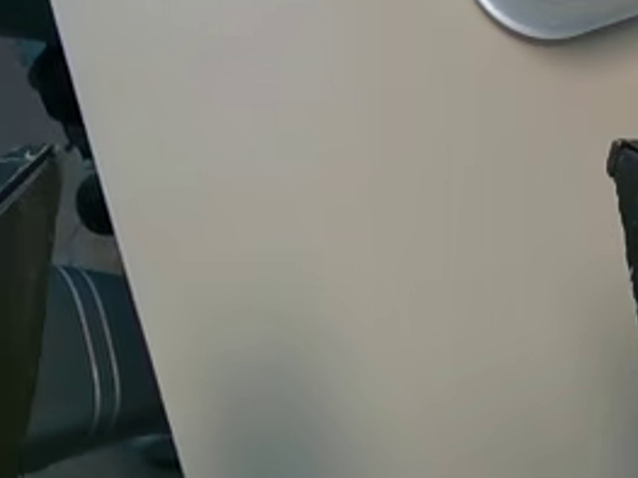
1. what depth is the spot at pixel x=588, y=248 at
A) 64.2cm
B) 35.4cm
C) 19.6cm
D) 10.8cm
C
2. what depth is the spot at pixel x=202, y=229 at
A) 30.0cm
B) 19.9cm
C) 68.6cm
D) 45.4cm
B
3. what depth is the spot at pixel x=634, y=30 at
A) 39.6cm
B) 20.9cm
B
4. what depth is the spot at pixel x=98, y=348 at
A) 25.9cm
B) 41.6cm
B
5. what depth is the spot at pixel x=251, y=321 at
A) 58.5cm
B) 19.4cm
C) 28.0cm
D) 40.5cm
B
